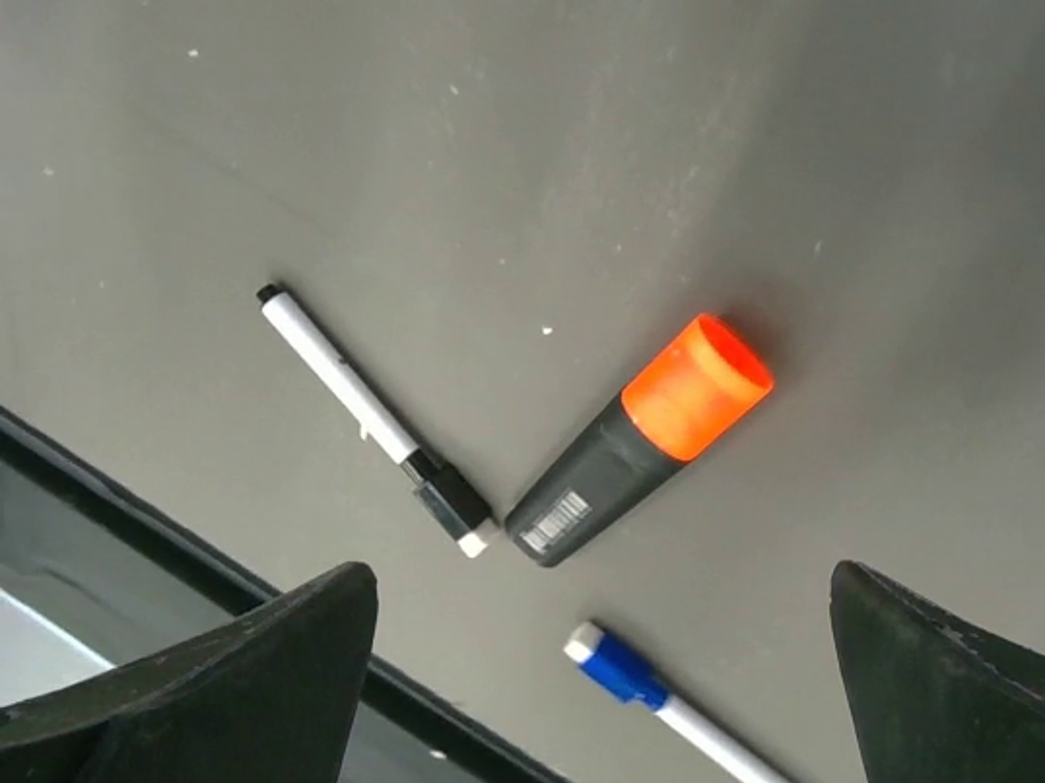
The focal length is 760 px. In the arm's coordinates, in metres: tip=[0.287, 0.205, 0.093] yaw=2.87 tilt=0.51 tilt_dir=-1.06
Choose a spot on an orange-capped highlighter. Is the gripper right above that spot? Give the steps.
Orange-capped highlighter: pixel (706, 379)
Spot straight below the gripper: (692, 440)
Error right in the picture ≈ 0.002 m
Error up in the picture ≈ 0.018 m
Picture right, in the arm's axes = (cos(yaw), sin(yaw)) = (cos(2.87), sin(2.87)) = (-0.963, 0.268)
Picture up, in the arm's axes = (-sin(yaw), cos(yaw)) = (-0.268, -0.963)
Move = error right × picture right + error up × picture up = 0.002 × (-0.963, 0.268) + 0.018 × (-0.268, -0.963) = (-0.007, -0.017) m
Target = tip + move = (0.287, 0.205) + (-0.007, -0.017) = (0.280, 0.188) m
Distance to move = √((-0.007)² + (-0.017)²) = 0.018 m
Lined up (within 0.02 m)? 0.018 < 0.02, so yes
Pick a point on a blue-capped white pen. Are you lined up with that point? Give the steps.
Blue-capped white pen: pixel (603, 655)
Spot straight below the gripper: (692, 440)
Error right in the picture ≈ -0.031 m
Error up in the picture ≈ -0.097 m
Picture right, in the arm's axes = (cos(yaw), sin(yaw)) = (cos(2.87), sin(2.87)) = (-0.963, 0.268)
Picture up, in the arm's axes = (-sin(yaw), cos(yaw)) = (-0.268, -0.963)
Move = error right × picture right + error up × picture up = -0.031 × (-0.963, 0.268) + (-0.097) × (-0.268, -0.963) = (0.056, 0.085) m
Target = tip + move = (0.287, 0.205) + (0.056, 0.085) = (0.343, 0.290) m
Distance to move = √(0.056² + 0.085²) = 0.102 m
Lined up (within 0.02 m)? 0.102 ≥ 0.02, so no
